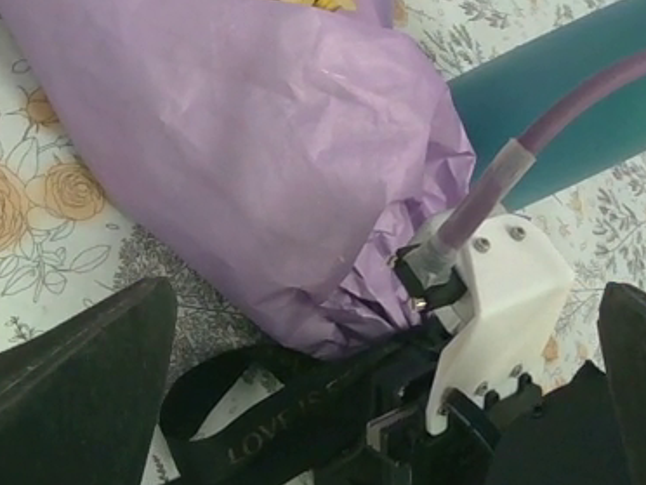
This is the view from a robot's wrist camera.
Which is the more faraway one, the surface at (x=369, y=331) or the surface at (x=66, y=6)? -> the surface at (x=369, y=331)
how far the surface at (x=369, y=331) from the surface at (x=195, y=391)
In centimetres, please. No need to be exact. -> approx. 9 centimeters
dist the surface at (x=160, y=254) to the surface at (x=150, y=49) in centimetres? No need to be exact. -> approx. 10 centimeters
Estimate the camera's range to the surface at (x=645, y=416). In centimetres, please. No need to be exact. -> approx. 12 centimeters
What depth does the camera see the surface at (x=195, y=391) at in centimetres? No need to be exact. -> approx. 34 centimeters
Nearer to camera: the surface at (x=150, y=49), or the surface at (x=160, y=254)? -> the surface at (x=150, y=49)
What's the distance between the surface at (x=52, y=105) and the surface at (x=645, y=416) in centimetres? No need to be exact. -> approx. 28 centimeters
